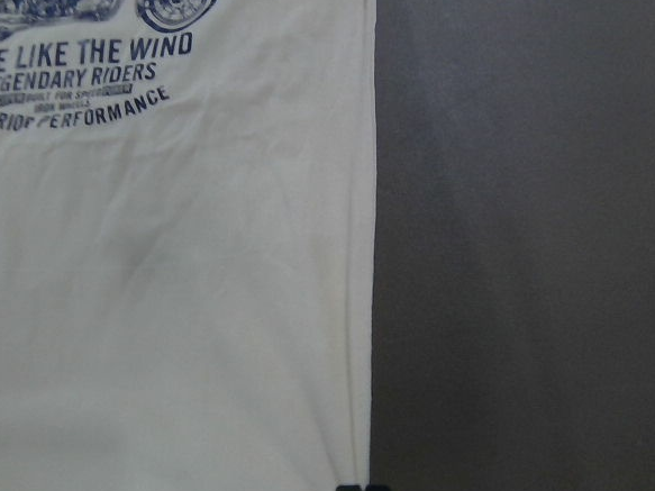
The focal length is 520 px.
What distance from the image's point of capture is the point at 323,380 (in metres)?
0.24

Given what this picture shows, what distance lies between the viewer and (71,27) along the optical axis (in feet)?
1.06

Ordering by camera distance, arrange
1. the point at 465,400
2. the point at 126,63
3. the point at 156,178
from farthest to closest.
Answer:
1. the point at 126,63
2. the point at 156,178
3. the point at 465,400

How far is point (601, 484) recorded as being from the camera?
0.756 feet

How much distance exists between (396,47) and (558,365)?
0.20 m

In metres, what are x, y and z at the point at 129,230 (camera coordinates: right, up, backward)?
(-0.107, 0.008, -0.280)

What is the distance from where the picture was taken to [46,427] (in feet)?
0.82

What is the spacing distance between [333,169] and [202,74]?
0.325 feet

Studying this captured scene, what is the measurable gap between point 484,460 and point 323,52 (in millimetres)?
236

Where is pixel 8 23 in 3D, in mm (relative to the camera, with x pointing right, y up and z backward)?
(-208, 145, -330)

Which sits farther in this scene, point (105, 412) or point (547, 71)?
point (547, 71)

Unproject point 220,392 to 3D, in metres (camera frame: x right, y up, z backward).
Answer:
(-0.052, -0.071, -0.251)

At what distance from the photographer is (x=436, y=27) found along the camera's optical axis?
308 mm

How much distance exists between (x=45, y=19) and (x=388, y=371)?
305 millimetres

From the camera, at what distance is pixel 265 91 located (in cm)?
30.1

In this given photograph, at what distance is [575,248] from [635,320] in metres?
0.04

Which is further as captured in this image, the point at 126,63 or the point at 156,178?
the point at 126,63

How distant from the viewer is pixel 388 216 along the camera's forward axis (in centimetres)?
27.5

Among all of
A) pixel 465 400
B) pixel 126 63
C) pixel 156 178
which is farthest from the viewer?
pixel 126 63

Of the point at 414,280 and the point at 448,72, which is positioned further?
the point at 448,72

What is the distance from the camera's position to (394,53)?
0.999 ft

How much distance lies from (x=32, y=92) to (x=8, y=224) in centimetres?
8.5

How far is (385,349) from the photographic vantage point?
0.25m
